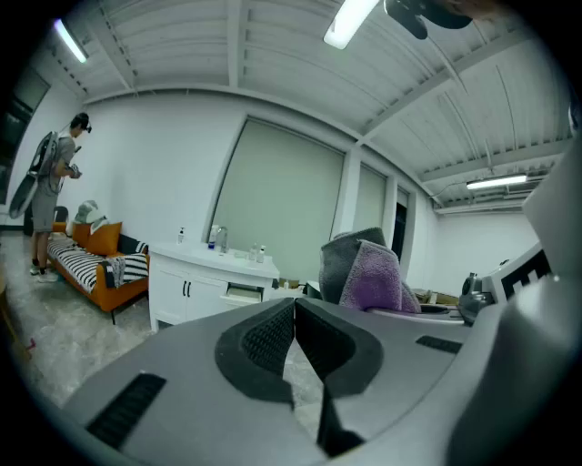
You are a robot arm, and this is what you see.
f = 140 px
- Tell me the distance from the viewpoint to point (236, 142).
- ~1.51 m
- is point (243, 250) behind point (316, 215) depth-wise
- no
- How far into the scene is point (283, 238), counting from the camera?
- ~1.72 m
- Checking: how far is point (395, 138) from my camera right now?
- ~1.66 m
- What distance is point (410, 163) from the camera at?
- ~2.01 m
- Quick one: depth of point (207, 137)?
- ~1.25 m
